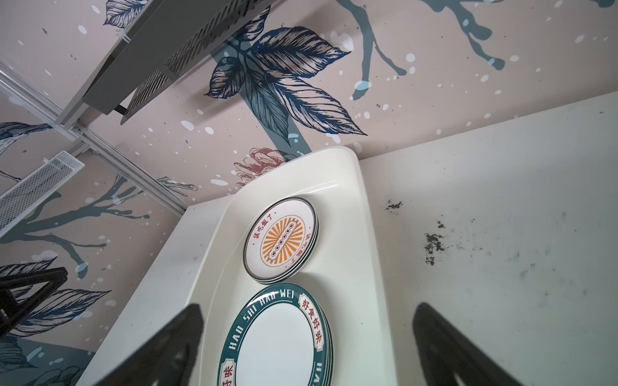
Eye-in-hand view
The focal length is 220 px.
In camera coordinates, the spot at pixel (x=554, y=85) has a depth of 34.2 cm.
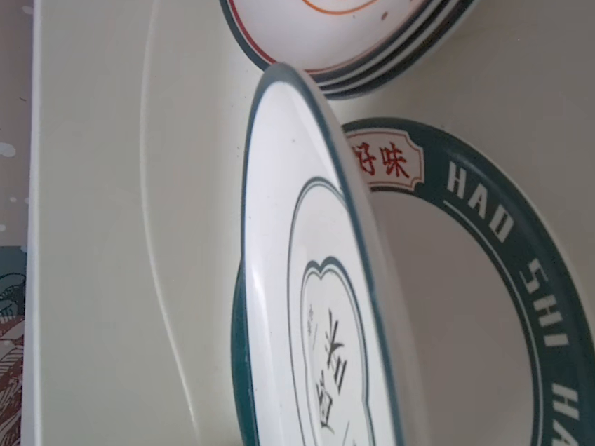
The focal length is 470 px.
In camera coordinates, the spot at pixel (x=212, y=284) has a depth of 28.6 cm.
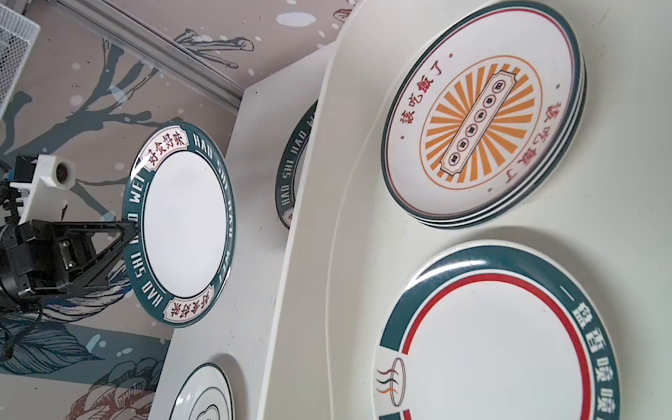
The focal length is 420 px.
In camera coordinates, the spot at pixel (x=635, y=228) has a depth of 25.2 cm.
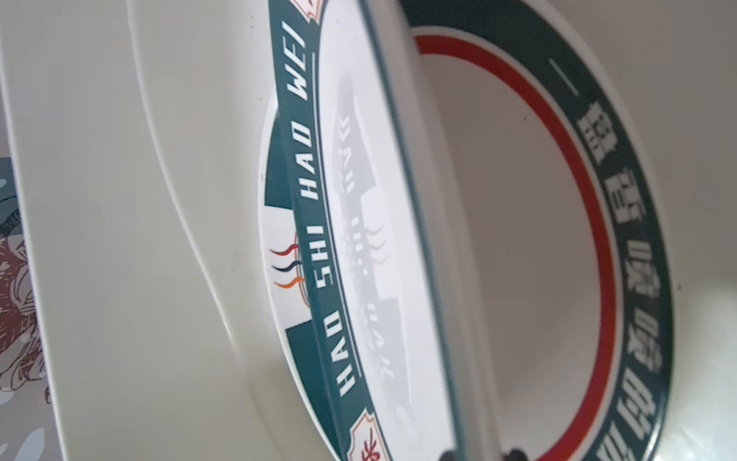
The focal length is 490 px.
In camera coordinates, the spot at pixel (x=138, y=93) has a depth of 23.6 cm.
